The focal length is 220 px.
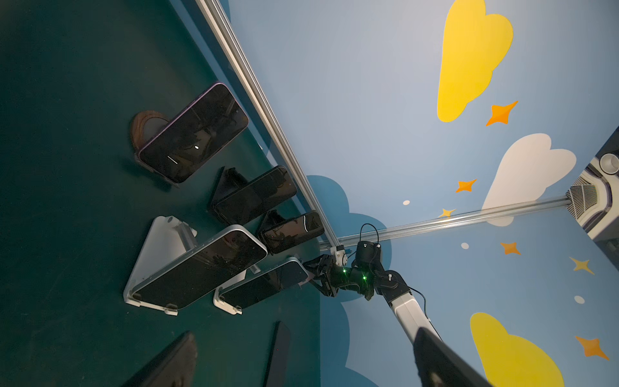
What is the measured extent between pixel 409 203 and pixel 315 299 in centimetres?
48.0

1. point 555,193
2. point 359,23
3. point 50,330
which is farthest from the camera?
point 555,193

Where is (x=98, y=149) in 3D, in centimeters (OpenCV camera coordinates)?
(-23.8, -6.1, 24.8)

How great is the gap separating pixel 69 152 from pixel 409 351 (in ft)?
2.930

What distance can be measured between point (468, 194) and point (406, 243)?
27.8cm

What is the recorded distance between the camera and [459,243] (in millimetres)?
834

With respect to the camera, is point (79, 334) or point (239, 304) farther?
point (239, 304)

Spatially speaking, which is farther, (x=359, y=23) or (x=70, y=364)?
(x=359, y=23)

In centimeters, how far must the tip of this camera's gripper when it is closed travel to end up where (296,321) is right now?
58.5

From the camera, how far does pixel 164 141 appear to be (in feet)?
0.900

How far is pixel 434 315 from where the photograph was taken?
730 mm

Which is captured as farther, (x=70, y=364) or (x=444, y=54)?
(x=444, y=54)

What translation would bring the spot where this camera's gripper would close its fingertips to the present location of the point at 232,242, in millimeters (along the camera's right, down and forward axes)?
(-81, -13, 143)

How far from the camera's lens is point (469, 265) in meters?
0.778

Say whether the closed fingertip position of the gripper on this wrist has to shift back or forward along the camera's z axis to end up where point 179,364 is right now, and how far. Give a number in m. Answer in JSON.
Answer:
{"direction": "back", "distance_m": 0.017}

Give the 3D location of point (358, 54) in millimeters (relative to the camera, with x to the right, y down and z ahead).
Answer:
(113, -304, 462)

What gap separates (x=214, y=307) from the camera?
357 mm

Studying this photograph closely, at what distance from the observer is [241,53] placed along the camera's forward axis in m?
0.436

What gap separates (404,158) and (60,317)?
740mm

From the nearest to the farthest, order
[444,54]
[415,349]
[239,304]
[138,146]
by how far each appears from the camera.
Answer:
[415,349]
[138,146]
[239,304]
[444,54]

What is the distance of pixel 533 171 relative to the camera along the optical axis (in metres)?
0.679

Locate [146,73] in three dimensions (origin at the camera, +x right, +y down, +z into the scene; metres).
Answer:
(-0.237, -0.184, 0.321)

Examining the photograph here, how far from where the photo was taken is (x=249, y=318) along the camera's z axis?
0.434 meters

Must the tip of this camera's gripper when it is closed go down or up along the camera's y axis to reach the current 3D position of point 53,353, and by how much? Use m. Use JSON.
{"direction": "down", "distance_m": 0.069}

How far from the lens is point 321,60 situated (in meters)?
0.474

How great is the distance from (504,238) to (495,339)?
34.2 centimetres

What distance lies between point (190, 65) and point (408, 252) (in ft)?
2.949
